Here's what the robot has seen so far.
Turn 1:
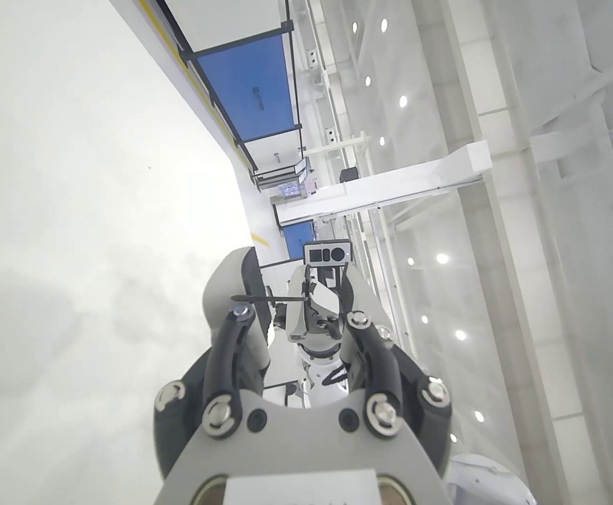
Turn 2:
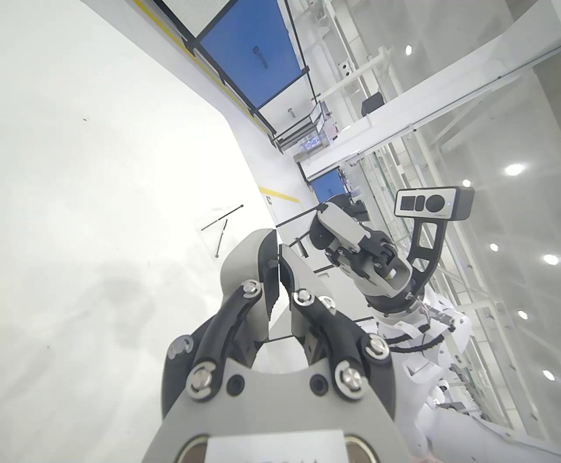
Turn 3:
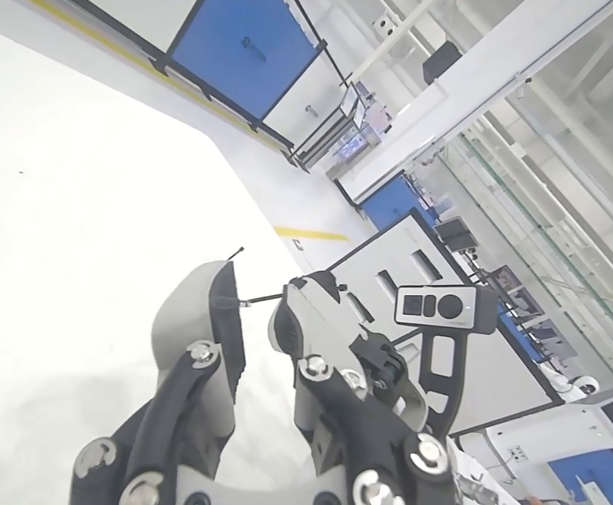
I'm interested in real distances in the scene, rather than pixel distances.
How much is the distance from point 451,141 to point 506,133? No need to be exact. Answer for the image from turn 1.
0.6 metres.
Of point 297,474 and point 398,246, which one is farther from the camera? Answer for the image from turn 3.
Point 398,246.
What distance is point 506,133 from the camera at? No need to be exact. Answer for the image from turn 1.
2.8 metres.
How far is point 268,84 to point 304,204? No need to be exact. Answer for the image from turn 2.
1.5 metres.
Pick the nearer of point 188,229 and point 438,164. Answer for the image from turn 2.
Point 188,229.
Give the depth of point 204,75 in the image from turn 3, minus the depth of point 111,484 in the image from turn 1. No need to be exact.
1.9 metres.
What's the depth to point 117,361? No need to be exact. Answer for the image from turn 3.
0.2 metres.
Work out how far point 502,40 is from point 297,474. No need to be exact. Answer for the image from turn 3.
3.3 metres.
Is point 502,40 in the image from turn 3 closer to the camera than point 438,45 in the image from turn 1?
Yep.
